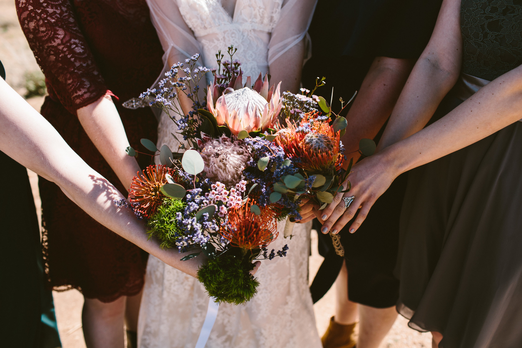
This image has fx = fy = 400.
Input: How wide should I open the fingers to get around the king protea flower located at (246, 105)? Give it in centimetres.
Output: 12.2 cm
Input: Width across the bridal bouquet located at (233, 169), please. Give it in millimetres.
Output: 364 mm
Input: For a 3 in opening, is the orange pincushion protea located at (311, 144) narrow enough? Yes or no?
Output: no
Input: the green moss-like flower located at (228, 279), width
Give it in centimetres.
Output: 10.0 cm
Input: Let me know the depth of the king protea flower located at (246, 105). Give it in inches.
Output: 25.8 in
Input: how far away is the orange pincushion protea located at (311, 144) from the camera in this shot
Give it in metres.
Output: 0.623 m
